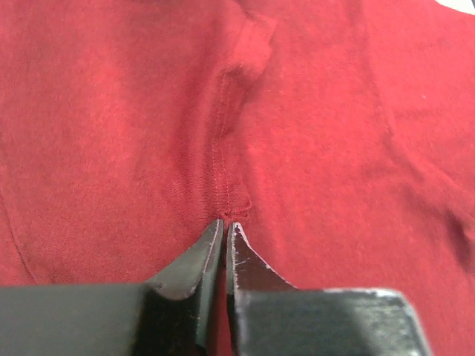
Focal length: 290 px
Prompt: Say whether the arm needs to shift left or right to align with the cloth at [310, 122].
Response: Right

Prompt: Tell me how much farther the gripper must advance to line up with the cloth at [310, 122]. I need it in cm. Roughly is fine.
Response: 8 cm

